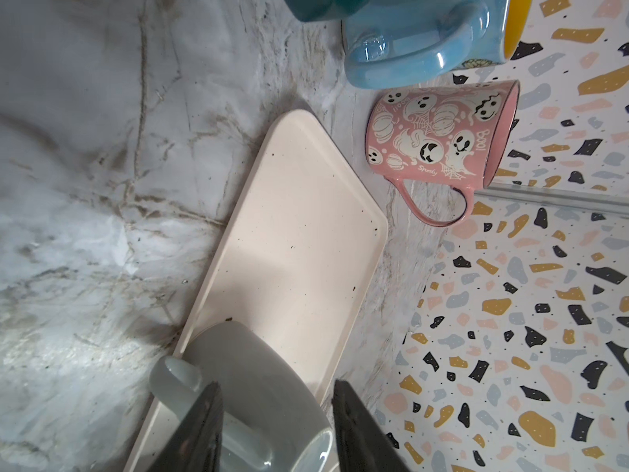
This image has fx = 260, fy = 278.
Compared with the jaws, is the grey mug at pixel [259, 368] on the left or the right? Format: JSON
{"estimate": "left"}
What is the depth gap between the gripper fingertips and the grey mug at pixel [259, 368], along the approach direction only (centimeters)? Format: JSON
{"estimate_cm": 6.4}
